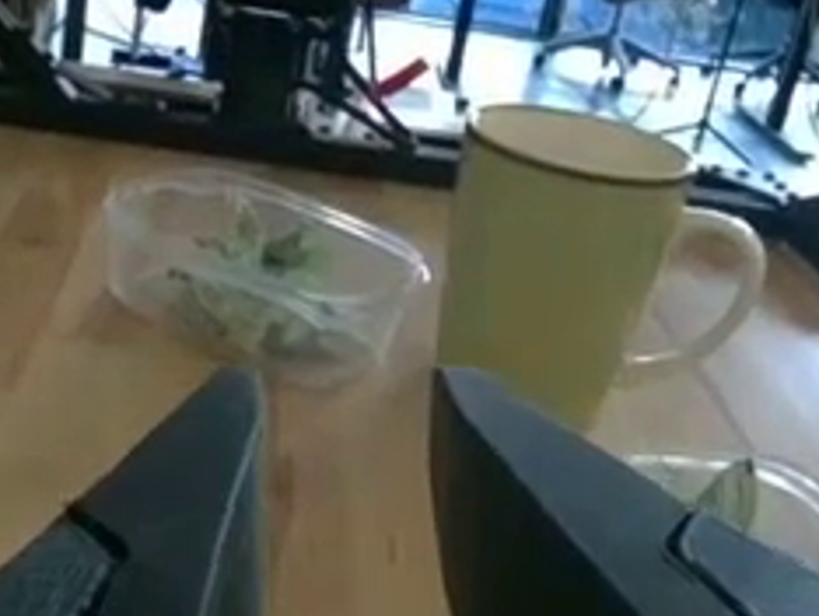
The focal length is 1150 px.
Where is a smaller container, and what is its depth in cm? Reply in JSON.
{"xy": [250, 264], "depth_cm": 52.3}
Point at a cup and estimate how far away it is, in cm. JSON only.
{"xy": [575, 211], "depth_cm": 44.0}
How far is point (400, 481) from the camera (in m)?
0.427
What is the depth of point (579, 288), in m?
0.452
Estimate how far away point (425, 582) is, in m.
0.374
